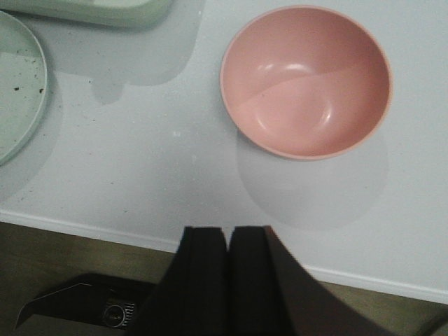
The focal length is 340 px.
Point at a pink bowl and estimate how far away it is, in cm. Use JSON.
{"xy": [305, 73], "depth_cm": 33.3}
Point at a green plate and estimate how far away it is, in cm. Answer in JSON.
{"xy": [22, 59], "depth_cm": 34.7}
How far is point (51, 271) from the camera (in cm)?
96.6
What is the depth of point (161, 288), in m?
0.080
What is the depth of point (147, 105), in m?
0.340
